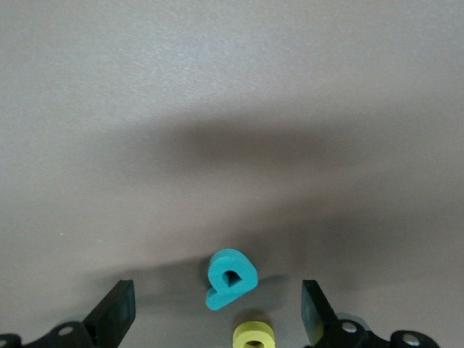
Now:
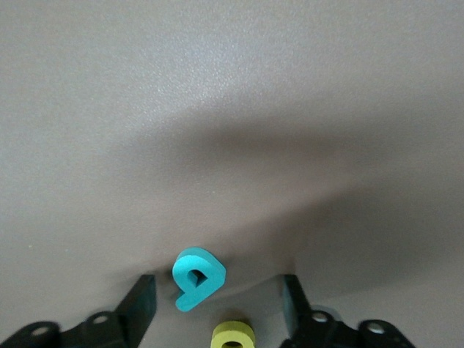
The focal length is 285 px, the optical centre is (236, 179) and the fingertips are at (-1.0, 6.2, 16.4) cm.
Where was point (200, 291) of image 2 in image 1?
[233, 291]
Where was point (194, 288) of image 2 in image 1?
[227, 288]
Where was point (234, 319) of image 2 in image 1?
[256, 319]
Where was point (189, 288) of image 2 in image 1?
[222, 288]
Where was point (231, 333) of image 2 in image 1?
[254, 333]
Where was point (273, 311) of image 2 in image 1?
[292, 313]
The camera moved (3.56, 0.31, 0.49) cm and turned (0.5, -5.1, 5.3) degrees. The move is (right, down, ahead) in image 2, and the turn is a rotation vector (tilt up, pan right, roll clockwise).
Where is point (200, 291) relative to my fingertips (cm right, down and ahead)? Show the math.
In image 1: (233, 291)
Lens distortion: small
Without the rotation = (233, 291) rotated by (-0.5, 5.1, -5.3) degrees = (269, 293)
Shift in x = 269 − 200 = 69 px
Pixels from centre = 269 − 236 = 33 px
Depth = (focal length × move right − pixels from centre × move ahead) / shift = (285 × 3.56 − 33 × 0.49) / 69 = (1014.6 − 16.17) / 69 = 998.43 / 69 = 14.5 cm
Right of the camera = (x − centre x) × depth / focal length = (200 − 236) × 14.5 / 285 = -1.8 cm
Down from the camera = (y − centre y) × depth / focal length = (291 − 179) × 14.5 / 285 = 5.7 cm
From the fingertips = (right, down, depth) − fingertips = (-1.8, 5.7, 14.5) − (-1.0, 6.2, 16.4) = (-0.8, -0.5, -1.9) cm
Between the fingers? yes
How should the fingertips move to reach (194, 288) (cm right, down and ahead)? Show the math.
In image 1: (227, 288)
Lens distortion: small
Without the rotation = (227, 288) rotated by (-0.5, 5.1, -5.3) degrees = (263, 290)
Shift in x = 263 − 194 = 69 px
Pixels from centre = 263 − 236 = 27 px
Depth = (focal length × move right − pixels from centre × move ahead) / shift = (285 × 3.56 − 27 × 0.49) / 69 = (1014.6 − 13.23) / 69 = 1001.37 / 69 = 14.5 cm
Right of the camera = (x − centre x) × depth / focal length = (194 − 236) × 14.5 / 285 = -2.1 cm
Down from the camera = (y − centre y) × depth / focal length = (288 − 179) × 14.5 / 285 = 5.5 cm
From the fingertips = (right, down, depth) − fingertips = (-2.1, 5.5, 14.5) − (-1.0, 6.2, 16.4) = (-1.1, -0.7, -1.9) cm
Between the fingers? yes
